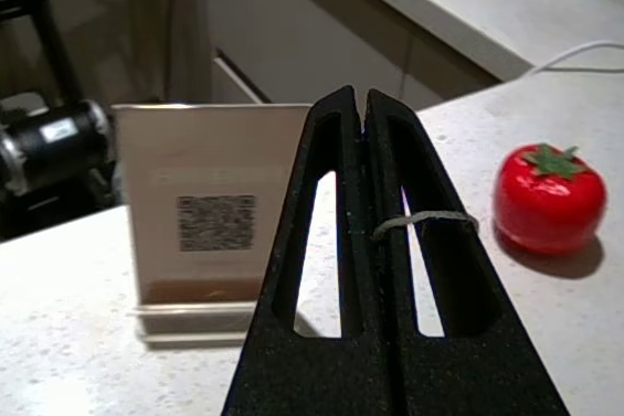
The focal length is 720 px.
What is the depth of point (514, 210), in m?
0.491
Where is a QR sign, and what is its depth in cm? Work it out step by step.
Location: (212, 216)
Edges: (178, 224), (254, 222)
Span in the image = √((254 − 178)² + (224 − 222)²) = 76 px
True span ≈ 4.3 cm
Distance = focal length × true span ÷ span in the image = 720 × 4.3 ÷ 76 = 40.7 cm
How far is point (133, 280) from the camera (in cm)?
47.4
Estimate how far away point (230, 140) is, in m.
0.378
